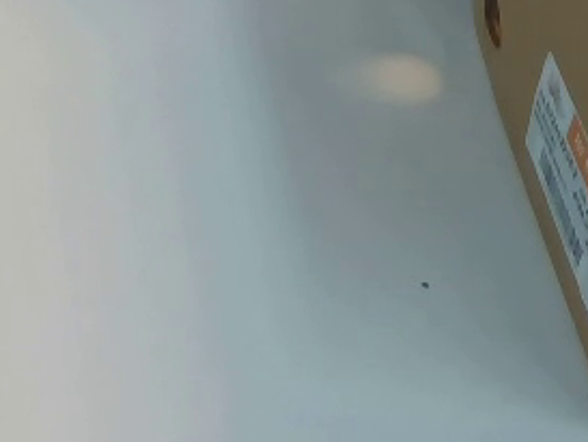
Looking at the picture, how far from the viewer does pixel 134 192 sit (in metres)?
0.497

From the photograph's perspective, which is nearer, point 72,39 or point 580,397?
point 580,397

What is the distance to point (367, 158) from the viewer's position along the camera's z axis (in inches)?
20.23

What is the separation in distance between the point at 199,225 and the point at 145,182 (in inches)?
1.12

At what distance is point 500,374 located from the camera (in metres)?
0.456

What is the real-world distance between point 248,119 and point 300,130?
0.021 metres

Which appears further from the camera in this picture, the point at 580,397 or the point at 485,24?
the point at 485,24

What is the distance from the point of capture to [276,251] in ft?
1.588

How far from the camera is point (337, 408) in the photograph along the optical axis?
44.4 centimetres

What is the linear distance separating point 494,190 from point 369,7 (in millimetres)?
109

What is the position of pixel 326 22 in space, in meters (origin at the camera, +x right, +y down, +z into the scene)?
(0.014, -0.083, 0.559)

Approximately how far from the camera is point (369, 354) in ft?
1.503

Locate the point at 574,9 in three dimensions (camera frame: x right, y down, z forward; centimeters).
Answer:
(9.4, -7.1, 43.7)

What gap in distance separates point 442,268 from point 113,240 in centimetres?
12.1

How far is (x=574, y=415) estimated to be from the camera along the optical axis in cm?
44.7

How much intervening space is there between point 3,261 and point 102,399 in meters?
0.067

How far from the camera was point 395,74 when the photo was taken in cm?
54.2

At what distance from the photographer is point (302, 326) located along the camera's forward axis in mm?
464

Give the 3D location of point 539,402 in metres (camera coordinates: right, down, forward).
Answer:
(0.086, 0.063, 0.449)

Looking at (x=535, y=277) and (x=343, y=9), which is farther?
(x=343, y=9)

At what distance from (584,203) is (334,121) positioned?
0.398ft
